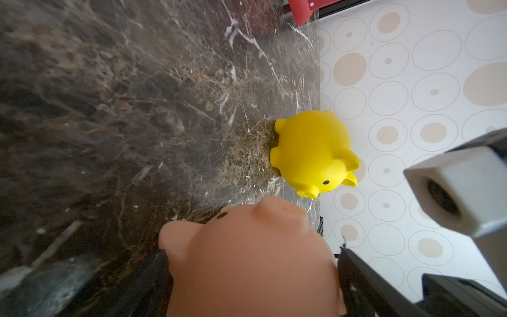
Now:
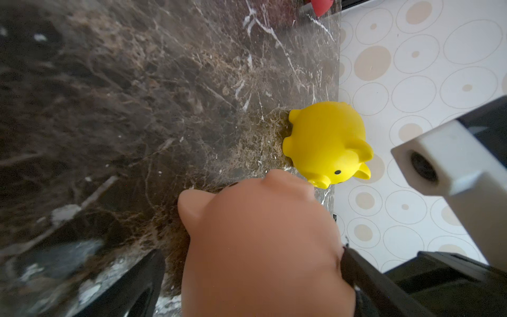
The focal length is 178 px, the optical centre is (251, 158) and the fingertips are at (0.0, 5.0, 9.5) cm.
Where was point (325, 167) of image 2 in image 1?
[314, 177]
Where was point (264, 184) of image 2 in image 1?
[256, 217]
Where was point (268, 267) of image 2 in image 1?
out of view
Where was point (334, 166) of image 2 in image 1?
[322, 176]
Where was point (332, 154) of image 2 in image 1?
[320, 164]
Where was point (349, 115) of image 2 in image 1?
[333, 125]
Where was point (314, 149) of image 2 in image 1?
[302, 161]
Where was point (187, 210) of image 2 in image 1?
[169, 249]
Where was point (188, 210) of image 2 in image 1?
[171, 248]
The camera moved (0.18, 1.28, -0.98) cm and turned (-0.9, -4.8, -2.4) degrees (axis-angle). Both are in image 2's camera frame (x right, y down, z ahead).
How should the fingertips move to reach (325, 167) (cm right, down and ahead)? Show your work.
In image 1: (314, 177)
Lens distortion: small, but non-square pixels can throw off triangulation
Depth by eye ≈ 22.7 cm
Right of the camera = (x − centre x) × depth ÷ focal length = (325 − 251) × 22.7 ÷ 178 = 9.4 cm
Down from the camera = (y − centre y) × depth ÷ focal length = (167 − 158) × 22.7 ÷ 178 = 1.1 cm
Offset = (right, down, depth) − fingertips = (9.4, 1.1, 22.7) − (0.0, 5.0, 9.5) = (9.4, -3.9, 13.2) cm
Would closing now pinch that exact spot? no
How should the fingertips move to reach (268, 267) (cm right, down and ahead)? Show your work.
In image 1: out of view, so can't triangulate
Depth by eye ≈ 7.7 cm
Right of the camera ≈ 0.7 cm
Down from the camera ≈ 4.4 cm
Offset = (right, down, depth) − fingertips = (0.7, 4.4, 7.7) − (0.0, 5.0, 9.5) = (0.7, -0.6, -1.8) cm
Would closing now pinch that exact spot? maybe
